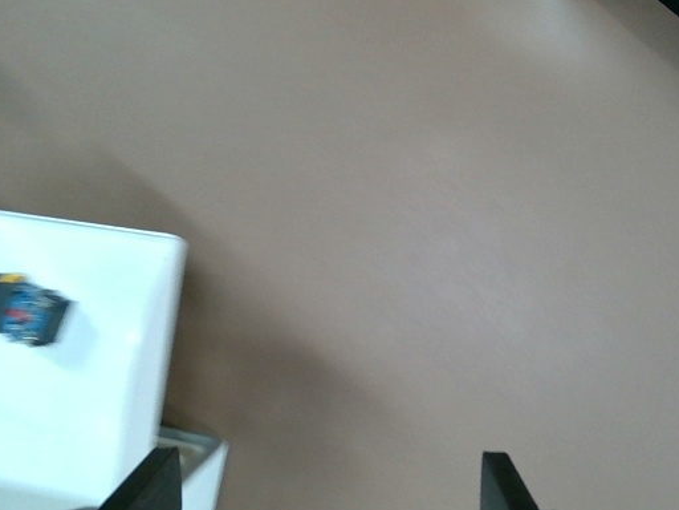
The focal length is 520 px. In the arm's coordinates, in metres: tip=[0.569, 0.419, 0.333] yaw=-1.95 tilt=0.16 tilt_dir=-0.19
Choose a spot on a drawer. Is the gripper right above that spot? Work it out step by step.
Drawer: pixel (73, 381)
Where the gripper would land: (365, 353)
Offset right in the picture: about -0.202 m
Offset up in the picture: about -0.004 m
Picture right, in the arm's axes = (cos(yaw), sin(yaw)) = (cos(-1.95), sin(-1.95)) = (-0.370, -0.929)
Picture up, in the arm's axes = (-sin(yaw), cos(yaw)) = (0.929, -0.370)
Move = offset right * picture right + offset up * picture up = -0.202 * (-0.370, -0.929) + (-0.004) * (0.929, -0.370) = (0.071, 0.189) m
Goal = tip + move = (0.569, 0.419) + (0.071, 0.189) = (0.640, 0.608) m
Distance to move = sqrt(0.071^2 + 0.189^2) = 0.202 m
Lined up (within 0.02 m)? 0.202 >= 0.02, so no
